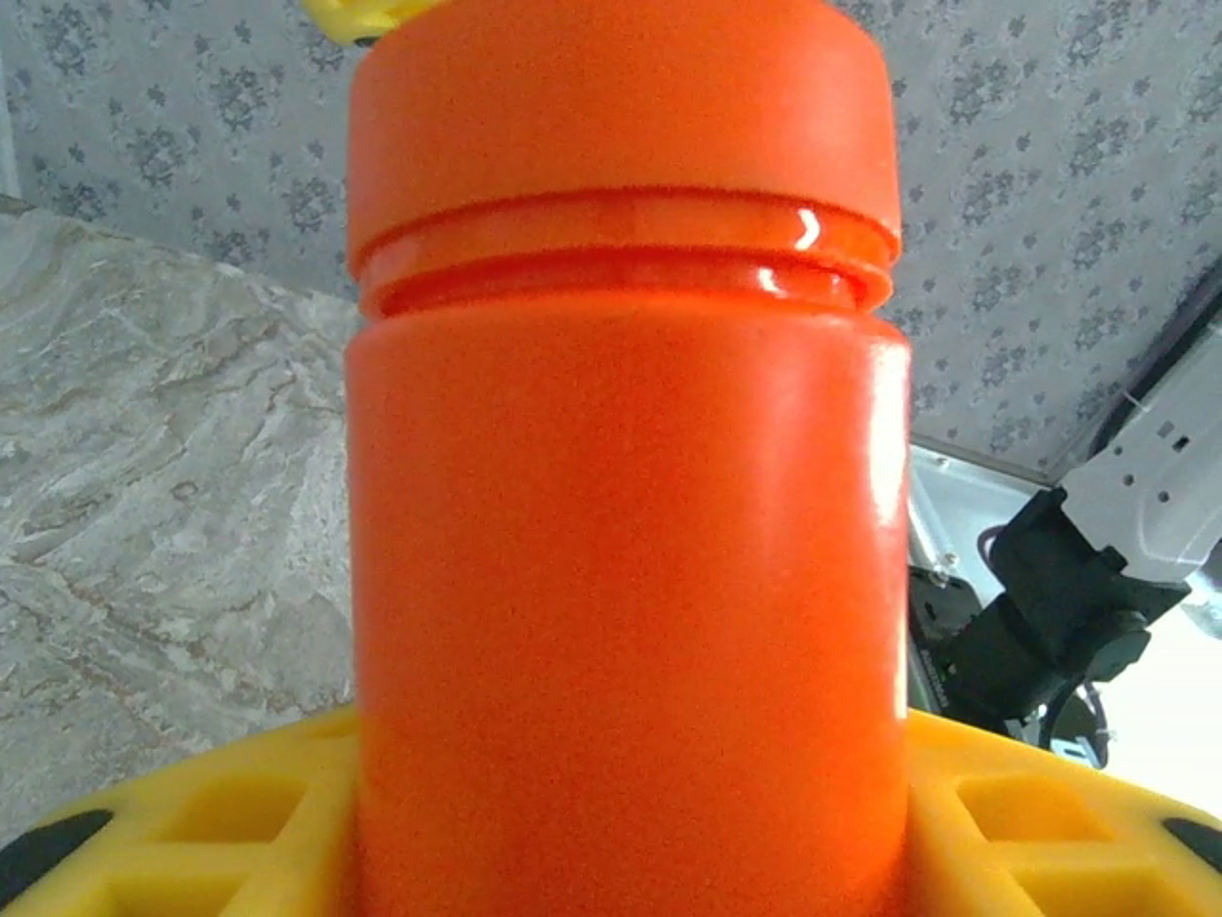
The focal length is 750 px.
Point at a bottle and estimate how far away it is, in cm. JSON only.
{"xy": [621, 574], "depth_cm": 5.1}
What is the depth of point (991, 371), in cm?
72.0
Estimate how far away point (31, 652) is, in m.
0.306
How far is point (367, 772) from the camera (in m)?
0.062
